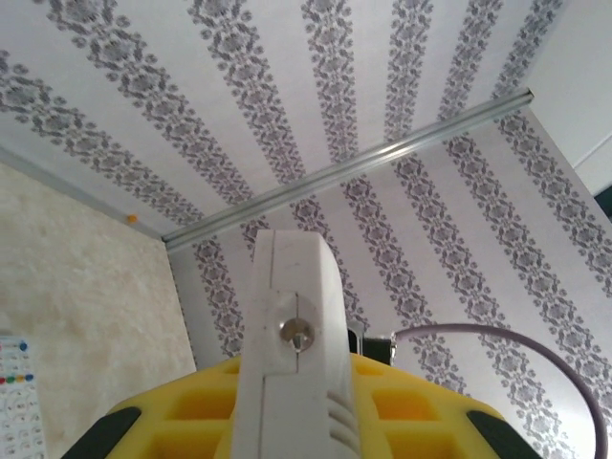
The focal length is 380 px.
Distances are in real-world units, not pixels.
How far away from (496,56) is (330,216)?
479mm

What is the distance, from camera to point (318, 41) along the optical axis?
21.90 inches

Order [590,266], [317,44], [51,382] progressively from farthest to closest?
[590,266], [317,44], [51,382]

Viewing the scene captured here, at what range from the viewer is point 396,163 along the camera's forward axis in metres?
0.916

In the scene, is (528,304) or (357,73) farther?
(528,304)

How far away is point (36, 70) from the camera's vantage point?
0.438 m

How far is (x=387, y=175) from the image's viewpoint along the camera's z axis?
911 mm

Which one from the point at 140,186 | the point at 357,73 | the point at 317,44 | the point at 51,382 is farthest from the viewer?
the point at 140,186

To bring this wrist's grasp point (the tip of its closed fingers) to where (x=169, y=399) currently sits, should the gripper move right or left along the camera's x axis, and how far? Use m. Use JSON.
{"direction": "left", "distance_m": 0.024}

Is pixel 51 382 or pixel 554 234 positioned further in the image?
pixel 554 234

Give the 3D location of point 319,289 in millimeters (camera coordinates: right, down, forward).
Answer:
(4, 10, 67)

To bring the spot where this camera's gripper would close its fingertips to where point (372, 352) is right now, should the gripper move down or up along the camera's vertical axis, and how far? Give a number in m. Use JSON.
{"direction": "down", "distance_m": 0.036}

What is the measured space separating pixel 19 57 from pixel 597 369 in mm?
1067

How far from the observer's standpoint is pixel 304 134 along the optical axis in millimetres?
759

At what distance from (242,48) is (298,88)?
13.9 centimetres

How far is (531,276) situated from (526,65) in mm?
460

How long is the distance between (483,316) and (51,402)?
0.765 m

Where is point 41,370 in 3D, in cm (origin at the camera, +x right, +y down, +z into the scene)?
(-29.0, 15.5, 41.8)

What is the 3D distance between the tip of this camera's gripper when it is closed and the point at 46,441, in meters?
0.439

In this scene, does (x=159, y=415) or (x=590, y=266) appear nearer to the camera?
(x=159, y=415)

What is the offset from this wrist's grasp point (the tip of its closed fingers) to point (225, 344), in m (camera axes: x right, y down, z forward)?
(-0.172, 0.224, 0.772)

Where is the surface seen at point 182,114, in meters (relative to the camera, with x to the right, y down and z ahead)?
(-0.185, -0.186, 0.590)

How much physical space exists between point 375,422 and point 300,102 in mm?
661

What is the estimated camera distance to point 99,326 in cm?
54.4

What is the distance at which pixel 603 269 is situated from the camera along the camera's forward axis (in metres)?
0.779

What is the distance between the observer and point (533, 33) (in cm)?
72.4

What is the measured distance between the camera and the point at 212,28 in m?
0.475
